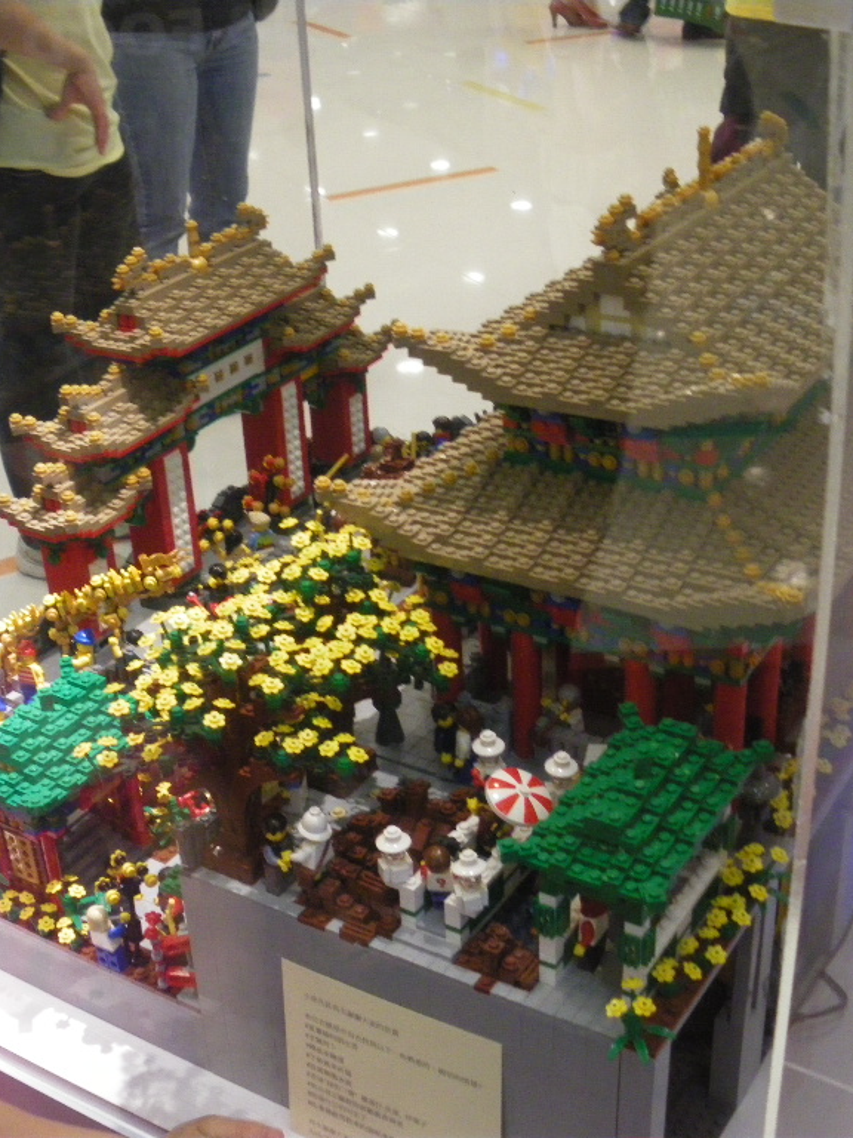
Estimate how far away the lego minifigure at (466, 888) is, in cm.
71.5
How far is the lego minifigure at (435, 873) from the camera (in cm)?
73.2
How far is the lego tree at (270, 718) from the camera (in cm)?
77.4
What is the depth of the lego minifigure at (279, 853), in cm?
74.4
